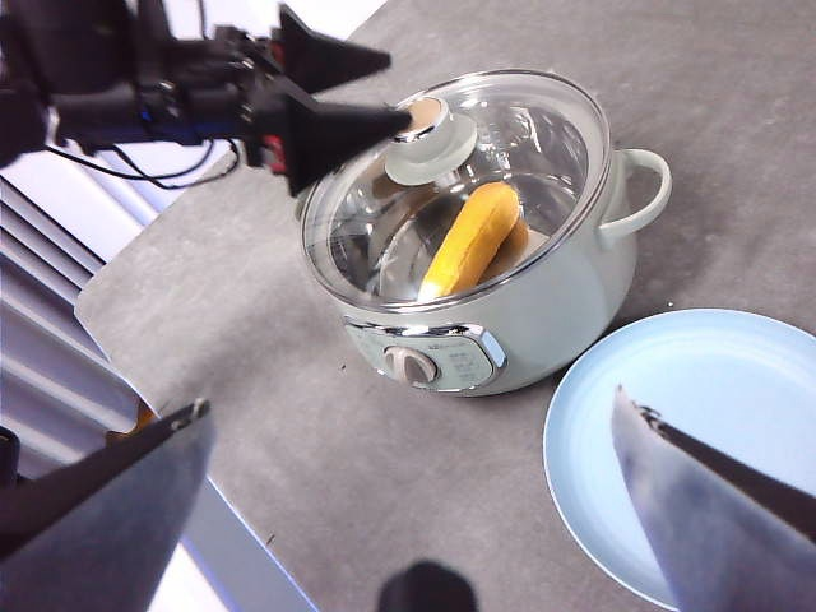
If you had to point to where the light-blue plate at (727,375) is, would you point right or left of centre?
=> right
To push the corn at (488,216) toward the gripper, which side of it should your hand go on, left or right, as seen from the camera?
=> right
